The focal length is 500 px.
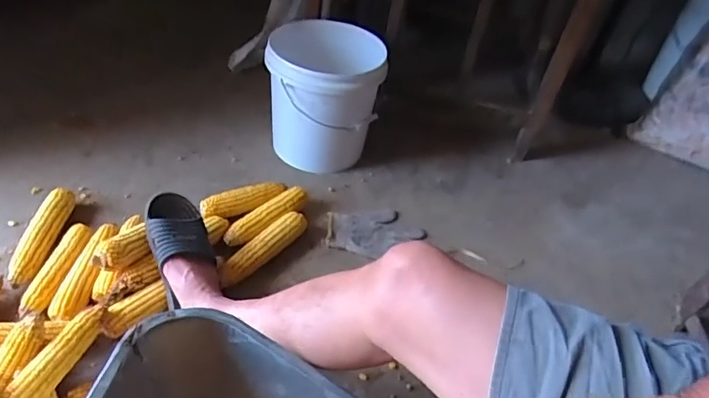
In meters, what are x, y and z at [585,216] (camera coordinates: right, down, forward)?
(0.560, 0.045, 1.267)

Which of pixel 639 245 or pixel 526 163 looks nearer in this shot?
pixel 639 245

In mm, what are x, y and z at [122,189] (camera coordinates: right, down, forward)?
(-566, -22, 1199)

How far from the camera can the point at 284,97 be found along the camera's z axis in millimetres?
1143

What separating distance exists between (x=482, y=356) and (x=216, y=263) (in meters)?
0.576

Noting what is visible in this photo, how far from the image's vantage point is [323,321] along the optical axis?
0.602m

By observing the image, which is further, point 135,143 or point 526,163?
point 526,163

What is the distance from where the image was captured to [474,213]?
1210mm

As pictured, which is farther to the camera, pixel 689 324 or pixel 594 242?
pixel 594 242

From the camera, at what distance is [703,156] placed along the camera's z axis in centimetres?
142.2

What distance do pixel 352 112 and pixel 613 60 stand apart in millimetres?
949

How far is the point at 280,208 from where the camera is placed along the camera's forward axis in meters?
1.080

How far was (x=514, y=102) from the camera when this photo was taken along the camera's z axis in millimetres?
1719

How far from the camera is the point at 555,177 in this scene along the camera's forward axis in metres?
1.377

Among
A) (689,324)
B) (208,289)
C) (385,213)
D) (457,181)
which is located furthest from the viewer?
(457,181)

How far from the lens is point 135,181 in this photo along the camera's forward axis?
3.985 feet

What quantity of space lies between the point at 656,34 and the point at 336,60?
1.006 metres

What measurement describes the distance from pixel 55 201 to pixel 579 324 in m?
0.989

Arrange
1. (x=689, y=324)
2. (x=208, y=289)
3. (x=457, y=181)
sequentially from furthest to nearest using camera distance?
(x=457, y=181), (x=689, y=324), (x=208, y=289)

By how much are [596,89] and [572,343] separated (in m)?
1.426

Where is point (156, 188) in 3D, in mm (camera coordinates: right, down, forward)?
(-490, -26, 1217)

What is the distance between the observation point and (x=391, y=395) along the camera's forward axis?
0.829 meters

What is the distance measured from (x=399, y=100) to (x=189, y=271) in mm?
780
